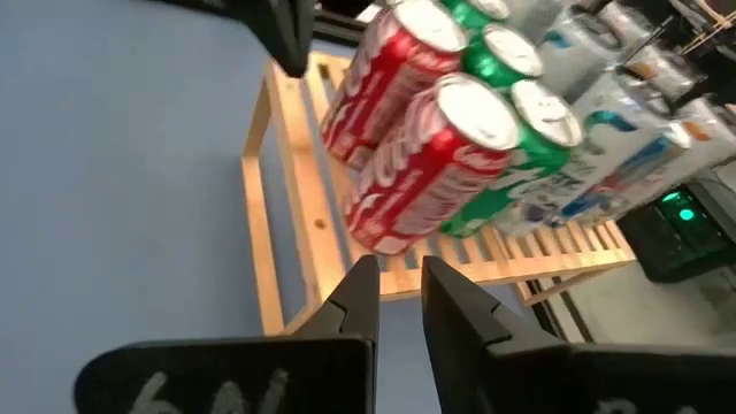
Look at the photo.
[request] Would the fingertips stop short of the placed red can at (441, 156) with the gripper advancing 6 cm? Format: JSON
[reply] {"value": true}
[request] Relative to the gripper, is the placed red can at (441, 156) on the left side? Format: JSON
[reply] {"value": false}
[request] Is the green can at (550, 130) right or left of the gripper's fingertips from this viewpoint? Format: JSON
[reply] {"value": "right"}
